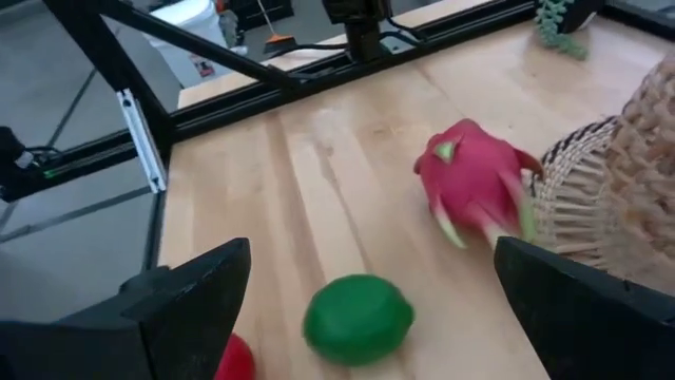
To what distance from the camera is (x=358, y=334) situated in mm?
241

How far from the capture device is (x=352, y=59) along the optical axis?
0.567 metres

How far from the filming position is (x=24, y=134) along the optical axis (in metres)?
2.471

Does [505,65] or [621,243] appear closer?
[621,243]

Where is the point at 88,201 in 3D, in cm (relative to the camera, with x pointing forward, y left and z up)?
(185.1, 137.6, -4.9)

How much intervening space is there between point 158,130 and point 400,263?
1.377ft

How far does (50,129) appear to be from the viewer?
2.453m

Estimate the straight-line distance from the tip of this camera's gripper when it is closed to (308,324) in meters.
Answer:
0.174

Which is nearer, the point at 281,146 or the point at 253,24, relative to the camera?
the point at 281,146

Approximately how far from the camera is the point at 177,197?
461mm

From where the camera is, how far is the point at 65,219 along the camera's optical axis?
1.786 metres

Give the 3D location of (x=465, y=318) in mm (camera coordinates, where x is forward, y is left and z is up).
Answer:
(280, -104, -104)

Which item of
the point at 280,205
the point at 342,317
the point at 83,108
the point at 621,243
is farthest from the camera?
the point at 83,108

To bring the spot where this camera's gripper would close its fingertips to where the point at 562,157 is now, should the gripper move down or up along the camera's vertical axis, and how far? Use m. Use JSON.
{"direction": "up", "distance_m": 0.055}

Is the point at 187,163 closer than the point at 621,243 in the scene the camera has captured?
No

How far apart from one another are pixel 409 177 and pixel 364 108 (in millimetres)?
161

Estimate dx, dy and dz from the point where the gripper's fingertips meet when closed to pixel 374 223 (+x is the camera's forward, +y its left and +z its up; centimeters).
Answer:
(25.4, -2.7, -1.4)

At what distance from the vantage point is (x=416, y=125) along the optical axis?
0.456 meters

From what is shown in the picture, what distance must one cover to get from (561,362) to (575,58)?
53.8 cm

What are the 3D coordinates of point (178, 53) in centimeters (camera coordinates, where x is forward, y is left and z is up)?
(192.2, 91.1, 78.7)

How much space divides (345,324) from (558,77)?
1.444 ft

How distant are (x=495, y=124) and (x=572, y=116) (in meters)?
0.086

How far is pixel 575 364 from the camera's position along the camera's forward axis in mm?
75

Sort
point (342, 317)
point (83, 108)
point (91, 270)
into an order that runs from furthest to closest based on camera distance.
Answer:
1. point (83, 108)
2. point (91, 270)
3. point (342, 317)

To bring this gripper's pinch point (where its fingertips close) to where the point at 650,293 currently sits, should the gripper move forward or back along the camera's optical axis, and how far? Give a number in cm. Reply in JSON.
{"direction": "back", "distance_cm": 4.2}

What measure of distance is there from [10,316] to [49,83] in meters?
2.529

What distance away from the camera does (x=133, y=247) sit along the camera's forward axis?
5.080 ft
